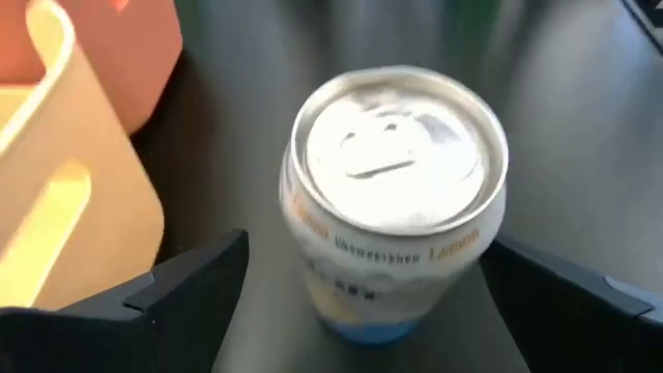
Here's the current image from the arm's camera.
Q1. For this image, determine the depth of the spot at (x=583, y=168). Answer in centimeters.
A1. 23.0 centimeters.

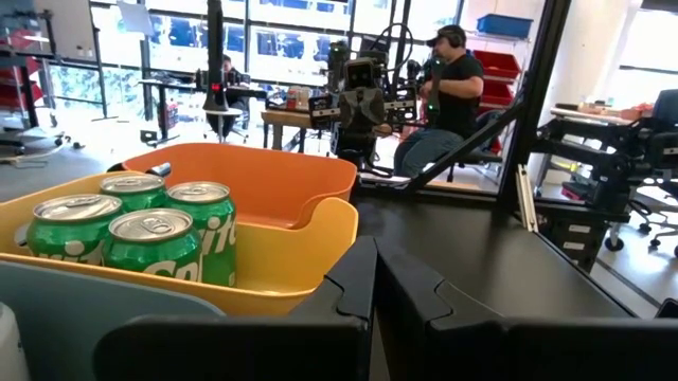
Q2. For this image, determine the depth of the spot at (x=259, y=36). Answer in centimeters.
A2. 339.3 centimeters.

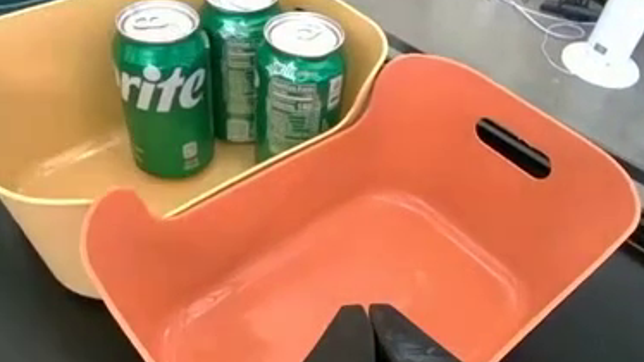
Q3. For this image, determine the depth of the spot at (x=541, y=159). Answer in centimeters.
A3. 35.7 centimeters.

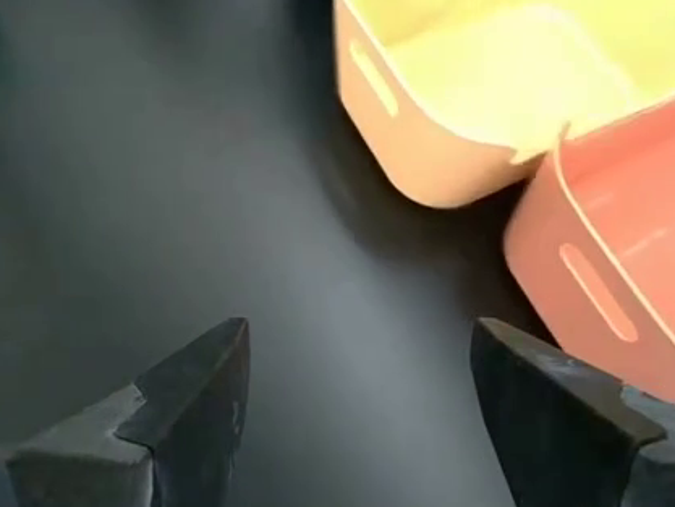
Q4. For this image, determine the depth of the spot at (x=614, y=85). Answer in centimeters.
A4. 45.8 centimeters.

